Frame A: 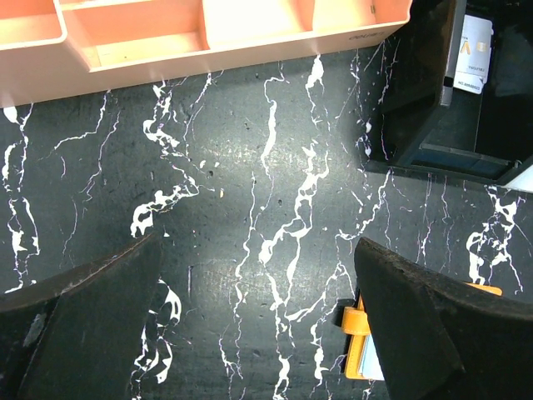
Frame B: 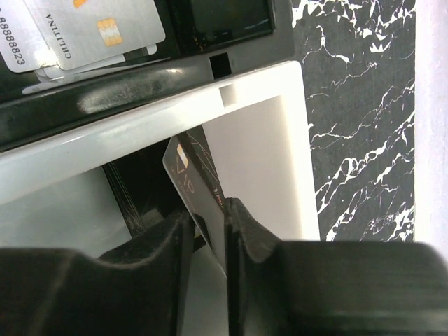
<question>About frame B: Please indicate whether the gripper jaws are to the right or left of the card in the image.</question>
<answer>right</answer>
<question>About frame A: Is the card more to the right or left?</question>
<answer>right</answer>
